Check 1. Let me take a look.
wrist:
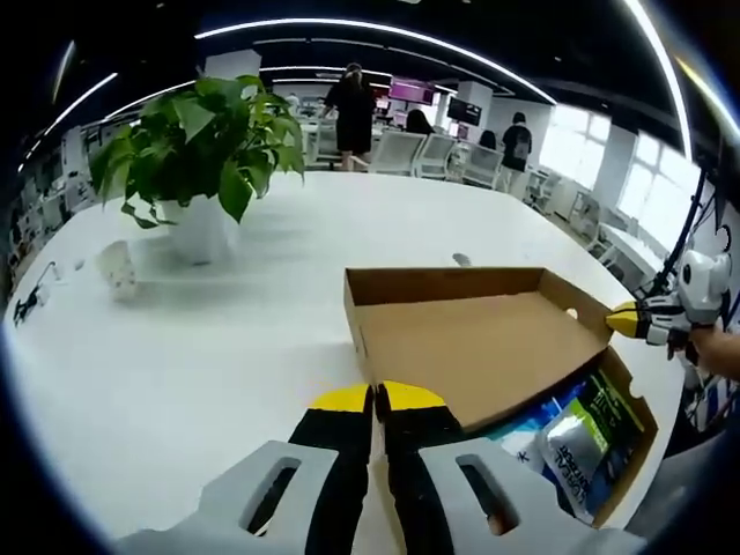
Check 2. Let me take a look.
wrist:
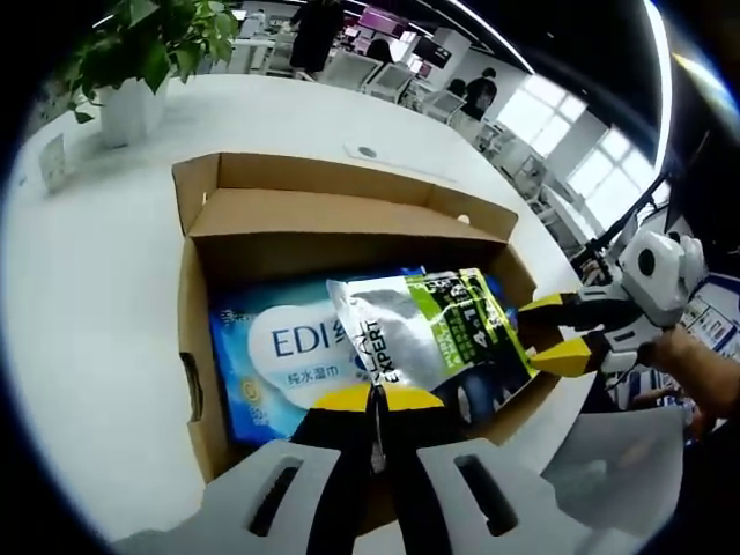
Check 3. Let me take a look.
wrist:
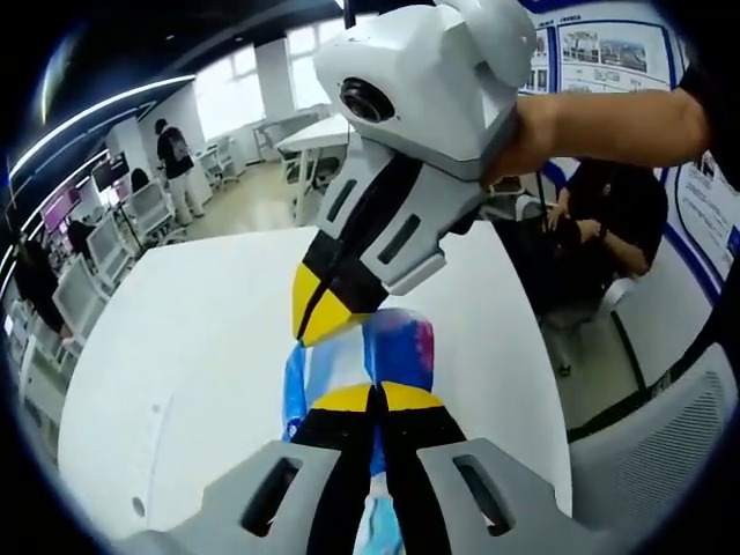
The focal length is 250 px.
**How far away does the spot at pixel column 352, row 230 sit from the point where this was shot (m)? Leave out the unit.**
0.12

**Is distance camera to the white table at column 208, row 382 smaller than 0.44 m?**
yes

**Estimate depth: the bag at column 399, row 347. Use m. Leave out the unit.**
0.13

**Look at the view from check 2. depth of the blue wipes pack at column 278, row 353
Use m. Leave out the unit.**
0.14

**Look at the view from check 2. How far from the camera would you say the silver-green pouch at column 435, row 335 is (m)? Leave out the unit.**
0.15

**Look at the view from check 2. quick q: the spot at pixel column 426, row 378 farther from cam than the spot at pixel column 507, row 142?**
no

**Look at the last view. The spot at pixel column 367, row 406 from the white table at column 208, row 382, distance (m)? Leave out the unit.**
0.33

